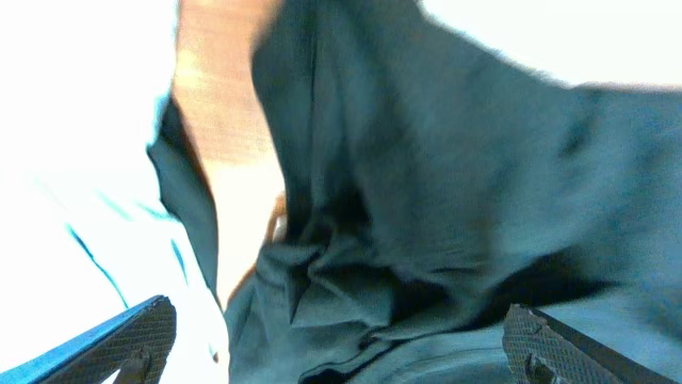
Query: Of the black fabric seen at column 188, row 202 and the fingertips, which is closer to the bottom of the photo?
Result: the fingertips
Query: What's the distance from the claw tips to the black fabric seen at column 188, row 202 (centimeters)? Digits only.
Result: 12.4
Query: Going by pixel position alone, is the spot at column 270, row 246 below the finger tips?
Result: no
